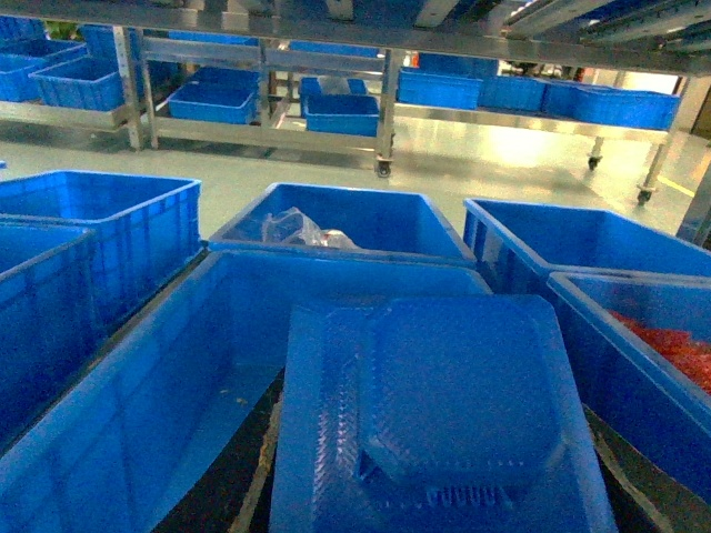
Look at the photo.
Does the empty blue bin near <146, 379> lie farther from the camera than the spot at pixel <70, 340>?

No

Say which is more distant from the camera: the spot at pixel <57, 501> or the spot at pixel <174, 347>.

spot at pixel <174, 347>

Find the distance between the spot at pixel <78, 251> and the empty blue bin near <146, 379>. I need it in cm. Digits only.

29.6

